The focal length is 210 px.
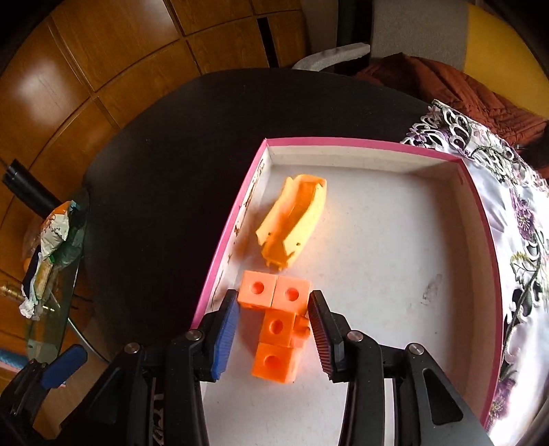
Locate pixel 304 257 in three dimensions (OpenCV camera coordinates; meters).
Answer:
(0.021, 0.012, 0.144)

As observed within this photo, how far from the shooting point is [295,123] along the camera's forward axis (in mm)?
231

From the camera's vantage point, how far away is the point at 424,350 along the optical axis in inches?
2.37

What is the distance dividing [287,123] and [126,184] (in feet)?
0.855

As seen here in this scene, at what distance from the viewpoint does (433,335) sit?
9.6cm

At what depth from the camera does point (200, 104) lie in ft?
1.131

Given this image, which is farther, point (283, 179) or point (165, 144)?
point (165, 144)

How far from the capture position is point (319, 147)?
0.165 m

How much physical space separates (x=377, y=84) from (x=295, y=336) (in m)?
0.395

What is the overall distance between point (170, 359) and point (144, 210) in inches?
8.43

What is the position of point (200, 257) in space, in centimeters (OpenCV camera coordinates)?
(-6.0, 1.5, 16.8)

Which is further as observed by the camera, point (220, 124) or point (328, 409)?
point (220, 124)

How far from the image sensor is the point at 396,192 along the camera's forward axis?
0.151 meters

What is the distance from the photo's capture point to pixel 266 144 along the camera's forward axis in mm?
175

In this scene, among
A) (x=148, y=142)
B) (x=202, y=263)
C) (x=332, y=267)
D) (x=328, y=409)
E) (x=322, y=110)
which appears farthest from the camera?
(x=148, y=142)

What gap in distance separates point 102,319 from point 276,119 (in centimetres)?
32.3

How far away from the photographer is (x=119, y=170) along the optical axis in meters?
0.306
